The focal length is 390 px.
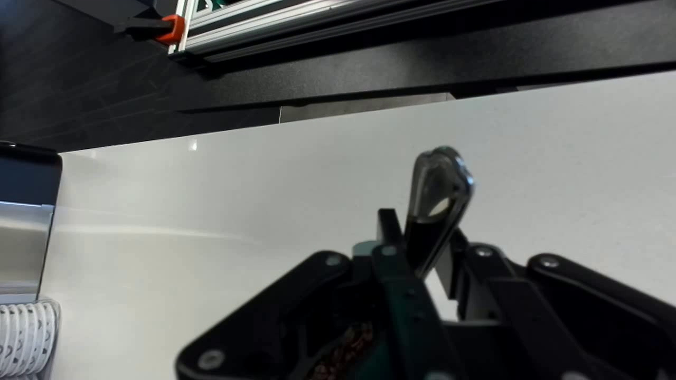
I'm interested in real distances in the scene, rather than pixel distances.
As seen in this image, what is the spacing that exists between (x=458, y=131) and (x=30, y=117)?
5.035 metres

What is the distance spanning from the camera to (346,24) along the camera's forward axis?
325 mm

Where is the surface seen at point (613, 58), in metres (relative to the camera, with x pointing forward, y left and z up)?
(0.217, -0.152, 0.074)

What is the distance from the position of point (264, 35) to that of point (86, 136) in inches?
129.37

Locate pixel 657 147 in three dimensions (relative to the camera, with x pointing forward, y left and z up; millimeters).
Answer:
(168, -137, 19)

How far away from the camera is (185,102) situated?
1.623 ft

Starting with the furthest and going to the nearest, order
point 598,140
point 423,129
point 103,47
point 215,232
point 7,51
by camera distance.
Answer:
point 7,51 > point 103,47 > point 215,232 > point 423,129 > point 598,140

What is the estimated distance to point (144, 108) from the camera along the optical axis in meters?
2.510

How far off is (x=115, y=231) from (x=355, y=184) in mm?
354

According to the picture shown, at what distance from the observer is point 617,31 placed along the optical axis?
0.715ft

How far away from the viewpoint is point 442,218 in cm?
13.7

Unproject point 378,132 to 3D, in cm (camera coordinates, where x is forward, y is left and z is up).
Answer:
(25.8, -2.5, 3.9)

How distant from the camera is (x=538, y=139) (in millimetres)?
198

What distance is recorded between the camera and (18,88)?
441.9 cm

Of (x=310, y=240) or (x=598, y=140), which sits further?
(x=310, y=240)

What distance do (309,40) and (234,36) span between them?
0.081 metres

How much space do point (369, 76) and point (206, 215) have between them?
0.194 metres

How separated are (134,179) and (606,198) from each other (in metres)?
0.467

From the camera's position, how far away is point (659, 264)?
6.34 inches

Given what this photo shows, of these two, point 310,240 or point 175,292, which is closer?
point 310,240

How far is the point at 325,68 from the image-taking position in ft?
1.160

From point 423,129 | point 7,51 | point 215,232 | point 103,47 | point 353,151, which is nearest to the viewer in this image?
point 423,129

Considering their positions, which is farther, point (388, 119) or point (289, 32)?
point (289, 32)
